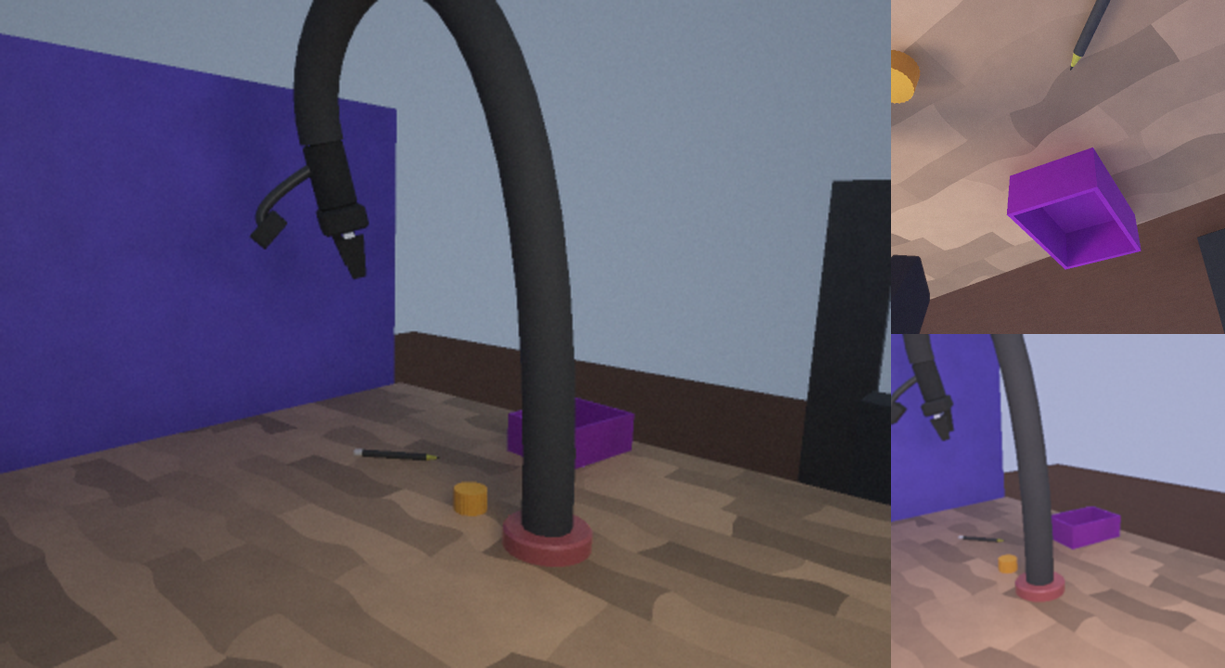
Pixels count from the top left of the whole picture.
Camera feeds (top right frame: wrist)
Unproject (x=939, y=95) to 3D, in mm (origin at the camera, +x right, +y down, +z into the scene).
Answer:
(-111, -68, 370)

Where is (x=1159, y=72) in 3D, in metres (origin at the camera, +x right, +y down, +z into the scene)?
(0.092, -0.085, 0.356)

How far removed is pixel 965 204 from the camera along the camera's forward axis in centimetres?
50.4

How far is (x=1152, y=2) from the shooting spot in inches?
12.03

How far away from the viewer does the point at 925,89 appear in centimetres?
36.5

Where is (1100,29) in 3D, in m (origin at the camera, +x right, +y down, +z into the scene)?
(0.035, -0.113, 0.322)

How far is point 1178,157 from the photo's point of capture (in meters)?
0.443

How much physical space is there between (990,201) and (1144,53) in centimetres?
26.8

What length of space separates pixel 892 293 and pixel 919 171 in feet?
1.292

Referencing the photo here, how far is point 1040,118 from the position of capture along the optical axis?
39.5 cm

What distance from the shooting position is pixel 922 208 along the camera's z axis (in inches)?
20.00

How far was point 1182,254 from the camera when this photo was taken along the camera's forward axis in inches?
94.47

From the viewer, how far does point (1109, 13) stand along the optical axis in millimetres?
312

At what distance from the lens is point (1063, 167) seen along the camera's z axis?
16.91 inches
